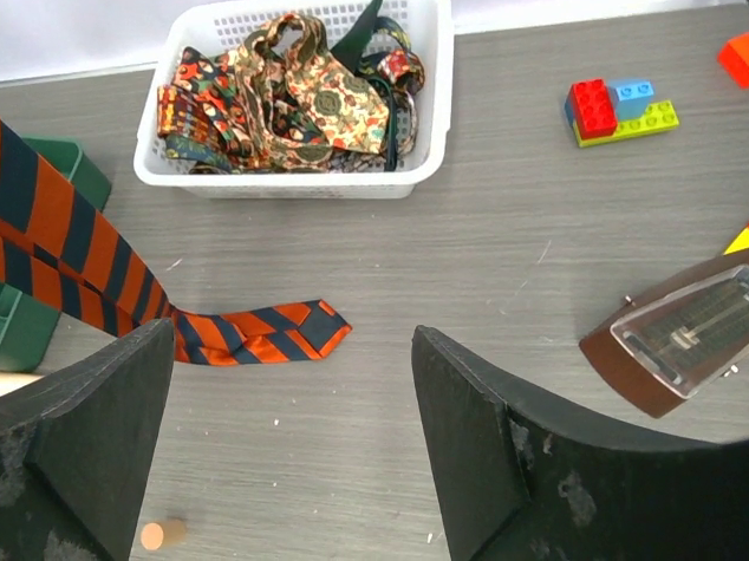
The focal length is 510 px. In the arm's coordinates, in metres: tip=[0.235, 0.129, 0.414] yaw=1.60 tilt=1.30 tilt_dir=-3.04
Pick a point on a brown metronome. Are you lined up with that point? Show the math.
Brown metronome: pixel (670, 343)
Going straight down, the gripper lands at: (405, 451)
Error right in the picture ≈ 0.217 m
Error up in the picture ≈ 0.068 m
Picture right, in the arm's axes = (cos(yaw), sin(yaw)) = (cos(1.60), sin(1.60)) = (-0.029, 1.000)
Picture up, in the arm's axes = (-sin(yaw), cos(yaw)) = (-1.000, -0.029)
Move = error right · picture right + error up · picture up = 0.217 · (-0.029, 1.000) + 0.068 · (-1.000, -0.029) = (-0.074, 0.215) m
Goal = tip + move = (0.235, 0.129) + (-0.074, 0.215) = (0.161, 0.344) m
Length of the move = √((-0.074)² + 0.215²) = 0.227 m
Lined up (within 0.02 m)? 0.227 ≥ 0.02, so no
